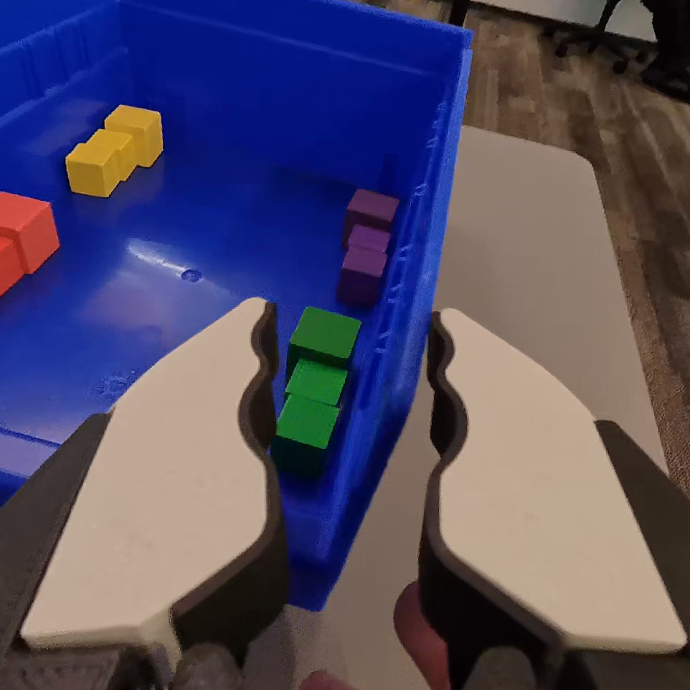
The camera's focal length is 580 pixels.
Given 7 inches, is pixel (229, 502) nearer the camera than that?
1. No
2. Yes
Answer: 2
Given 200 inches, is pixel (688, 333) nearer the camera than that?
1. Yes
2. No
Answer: 1
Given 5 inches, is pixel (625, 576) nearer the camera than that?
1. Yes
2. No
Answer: 1
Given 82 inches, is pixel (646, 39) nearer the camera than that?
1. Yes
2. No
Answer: 2
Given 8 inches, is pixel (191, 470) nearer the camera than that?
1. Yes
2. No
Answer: 1
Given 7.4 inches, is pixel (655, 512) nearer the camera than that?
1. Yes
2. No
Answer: 1
